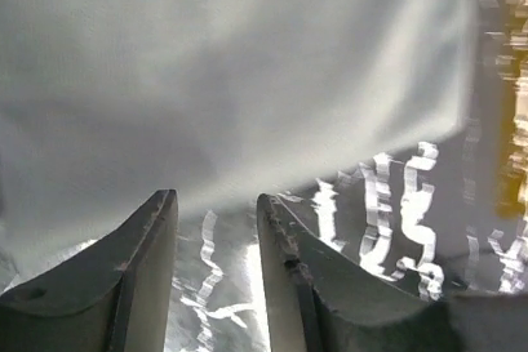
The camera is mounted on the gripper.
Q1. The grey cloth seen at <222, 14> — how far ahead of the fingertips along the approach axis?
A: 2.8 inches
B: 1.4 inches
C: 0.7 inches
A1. A

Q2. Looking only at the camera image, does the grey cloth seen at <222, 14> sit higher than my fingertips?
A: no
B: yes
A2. B

